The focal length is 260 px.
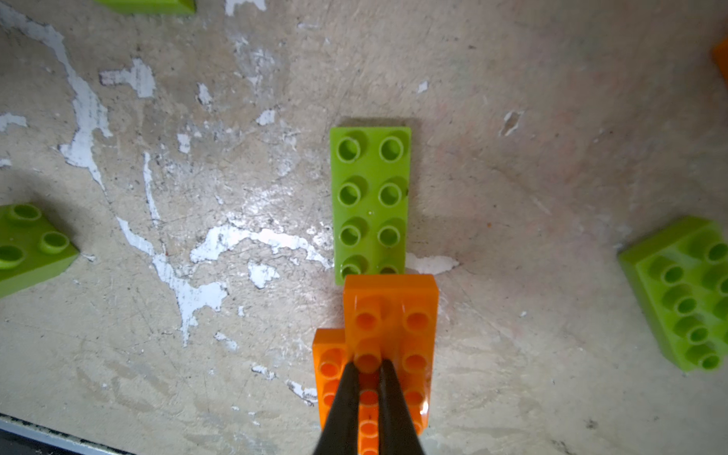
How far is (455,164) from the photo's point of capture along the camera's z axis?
0.365ft

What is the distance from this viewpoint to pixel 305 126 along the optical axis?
11.0 centimetres

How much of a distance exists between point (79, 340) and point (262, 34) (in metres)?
0.186

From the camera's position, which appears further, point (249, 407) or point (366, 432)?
point (249, 407)

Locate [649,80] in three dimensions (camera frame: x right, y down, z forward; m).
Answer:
(0.109, -0.052, 0.099)

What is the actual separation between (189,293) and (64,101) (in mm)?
94

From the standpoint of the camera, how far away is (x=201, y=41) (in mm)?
104

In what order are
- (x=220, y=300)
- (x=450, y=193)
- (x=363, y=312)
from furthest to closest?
(x=220, y=300) → (x=450, y=193) → (x=363, y=312)

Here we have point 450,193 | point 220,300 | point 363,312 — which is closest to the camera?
point 363,312

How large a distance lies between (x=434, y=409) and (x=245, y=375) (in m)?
0.109

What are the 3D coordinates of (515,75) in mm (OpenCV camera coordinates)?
(59, -55, 101)

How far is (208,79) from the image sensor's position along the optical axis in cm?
10.8

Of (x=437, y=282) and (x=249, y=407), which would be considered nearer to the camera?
(x=437, y=282)

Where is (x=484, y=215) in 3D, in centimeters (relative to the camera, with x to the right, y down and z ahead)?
(5.4, -0.5, 11.7)

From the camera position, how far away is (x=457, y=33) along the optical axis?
0.322 feet

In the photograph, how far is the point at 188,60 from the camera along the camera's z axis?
10.6 centimetres

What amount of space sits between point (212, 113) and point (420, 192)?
0.095m

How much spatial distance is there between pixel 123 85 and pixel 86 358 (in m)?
0.148

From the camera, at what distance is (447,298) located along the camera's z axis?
0.129 metres

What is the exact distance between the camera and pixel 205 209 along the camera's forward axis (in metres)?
0.123

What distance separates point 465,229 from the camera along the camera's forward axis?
119 mm

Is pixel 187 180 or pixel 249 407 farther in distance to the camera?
pixel 249 407

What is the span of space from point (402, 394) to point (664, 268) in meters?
0.118
